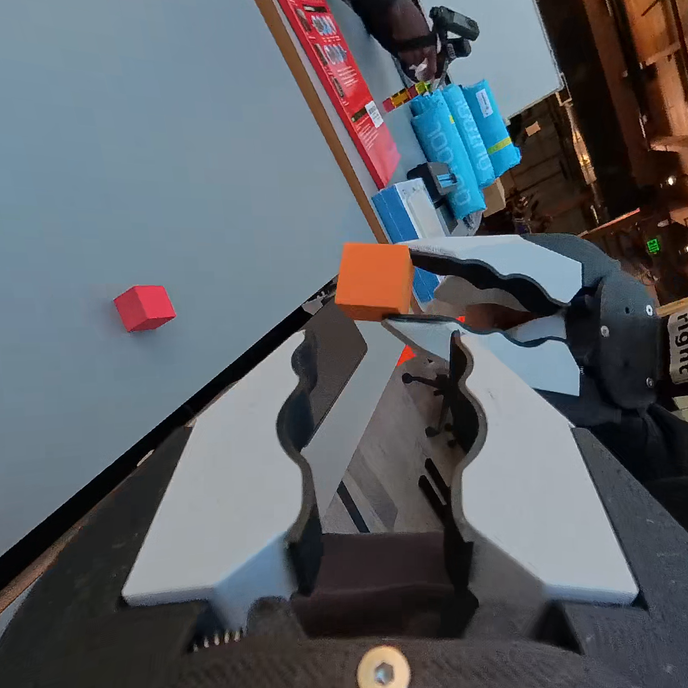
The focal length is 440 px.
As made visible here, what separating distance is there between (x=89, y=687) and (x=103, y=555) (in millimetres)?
19

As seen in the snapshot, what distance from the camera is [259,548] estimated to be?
0.067 m

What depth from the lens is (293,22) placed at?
82.6cm

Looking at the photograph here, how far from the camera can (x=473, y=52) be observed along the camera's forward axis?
2793 mm

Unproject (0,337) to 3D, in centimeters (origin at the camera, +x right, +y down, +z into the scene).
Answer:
(-19.2, 0.0, 27.3)

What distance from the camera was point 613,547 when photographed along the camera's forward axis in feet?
0.203

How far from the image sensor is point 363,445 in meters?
2.123

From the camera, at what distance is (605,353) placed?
0.203 m

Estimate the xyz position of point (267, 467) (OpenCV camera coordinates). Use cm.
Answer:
(-1.4, 2.4, 8.3)

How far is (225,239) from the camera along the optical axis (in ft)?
1.571

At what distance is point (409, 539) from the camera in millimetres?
370

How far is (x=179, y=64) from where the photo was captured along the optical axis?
1.734ft

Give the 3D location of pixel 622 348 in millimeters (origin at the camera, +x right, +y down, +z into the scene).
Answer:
(142, 3, 208)

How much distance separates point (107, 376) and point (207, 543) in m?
0.281
